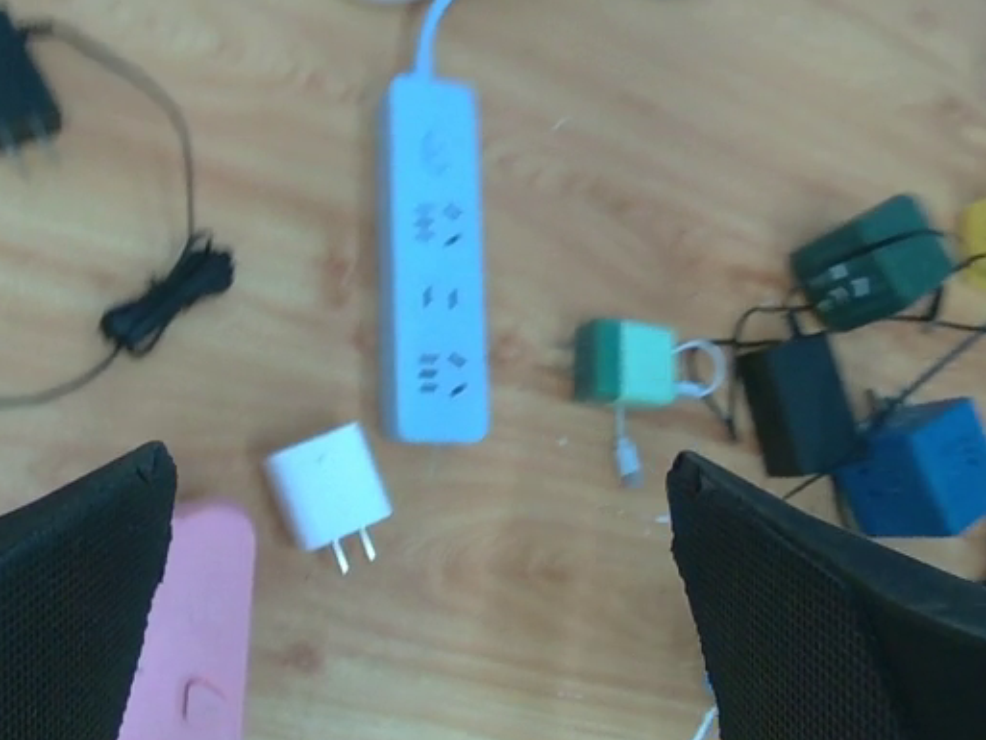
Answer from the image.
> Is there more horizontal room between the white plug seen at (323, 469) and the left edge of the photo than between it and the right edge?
no
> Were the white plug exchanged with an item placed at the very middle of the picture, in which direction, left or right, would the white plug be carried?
right
